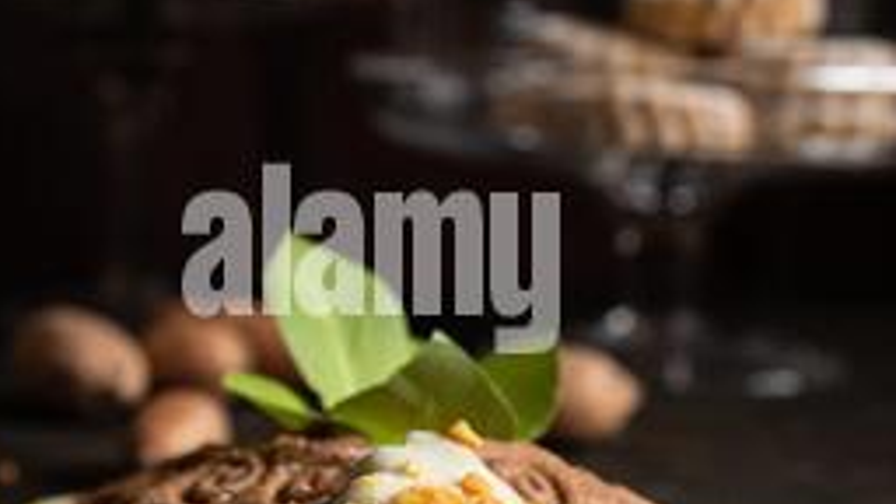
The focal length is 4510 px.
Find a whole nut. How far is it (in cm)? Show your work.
Location: (78, 362)
Edge pixels: (15, 341), (148, 383)
Apparent size = √((148 - 15)² + (383 - 341)²) = 139 px
Actual size ≈ 2.4 cm
Depth = focal length · actual size / apparent size = 4510 · 2.4 / 139 = 77.9 cm
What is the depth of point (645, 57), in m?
0.803
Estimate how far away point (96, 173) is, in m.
0.958
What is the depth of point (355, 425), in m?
0.600
